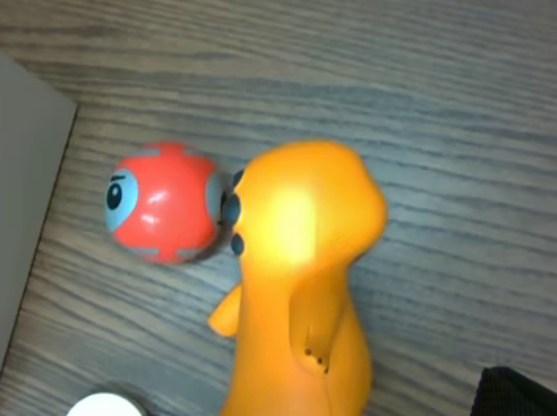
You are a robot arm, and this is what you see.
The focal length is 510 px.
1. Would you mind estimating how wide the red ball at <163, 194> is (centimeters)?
That'd be about 5.2 cm.
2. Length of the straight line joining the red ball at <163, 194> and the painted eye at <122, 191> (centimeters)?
I'd say 1.9 cm.
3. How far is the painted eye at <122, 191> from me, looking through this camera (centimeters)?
Somewhere near 22.9 cm.
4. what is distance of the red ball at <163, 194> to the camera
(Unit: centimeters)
That's 22.6 cm.
